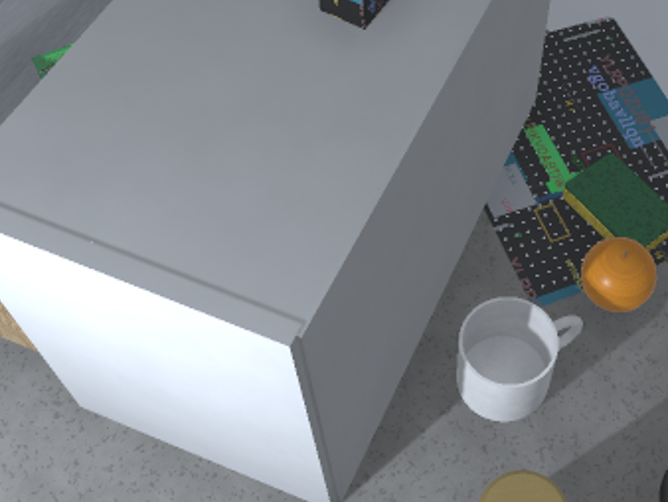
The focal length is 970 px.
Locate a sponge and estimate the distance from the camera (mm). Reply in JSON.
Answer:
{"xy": [621, 202], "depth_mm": 1001}

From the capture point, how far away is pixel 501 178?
3.479 ft

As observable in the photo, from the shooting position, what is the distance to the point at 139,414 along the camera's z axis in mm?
895

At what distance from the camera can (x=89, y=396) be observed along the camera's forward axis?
917mm

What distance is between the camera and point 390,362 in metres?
0.877

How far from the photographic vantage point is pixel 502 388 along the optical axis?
853mm

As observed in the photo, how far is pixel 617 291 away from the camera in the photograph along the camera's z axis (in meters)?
0.915

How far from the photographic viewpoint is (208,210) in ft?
2.170

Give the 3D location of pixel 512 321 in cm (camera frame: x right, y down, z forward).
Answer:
(17.1, 6.8, 92.9)

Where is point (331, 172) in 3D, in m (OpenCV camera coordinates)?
(-0.001, -0.053, 0.670)

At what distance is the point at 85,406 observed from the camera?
95.5cm
